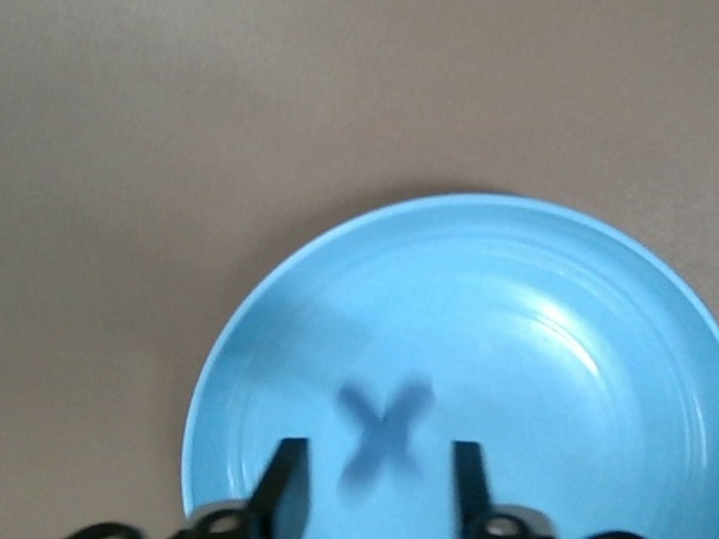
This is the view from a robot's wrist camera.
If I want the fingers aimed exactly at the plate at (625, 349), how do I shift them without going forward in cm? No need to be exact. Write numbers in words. right nine centimetres and up two centimetres
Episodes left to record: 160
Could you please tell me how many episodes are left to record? 160 episodes
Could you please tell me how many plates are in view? There is one plate in view.
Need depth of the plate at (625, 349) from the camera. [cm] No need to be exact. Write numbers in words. twenty-three centimetres
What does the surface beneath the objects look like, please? It is a plain, smooth, brownish-beige surface.
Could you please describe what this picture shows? A round, light blue plate with a dark blue X-shaped mark on it sits on a plain brownish surface, with two black gripper fingers at the bottom edge.
